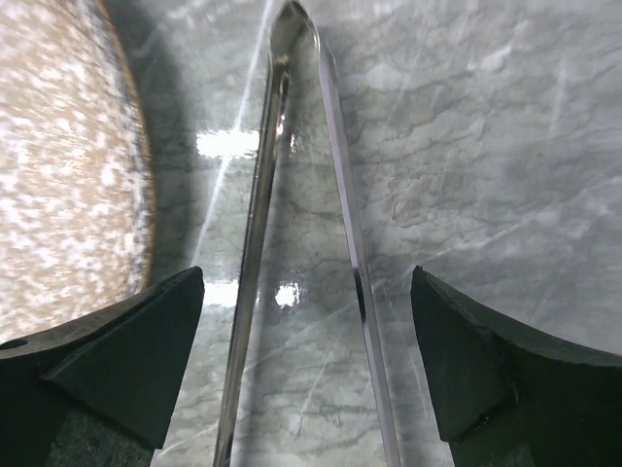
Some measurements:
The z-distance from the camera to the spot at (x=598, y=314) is 15.8 centimetres.
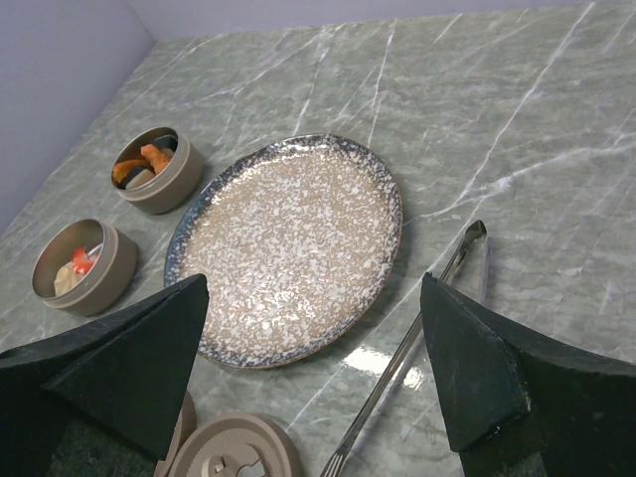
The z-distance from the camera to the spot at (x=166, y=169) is 48.0 centimetres.
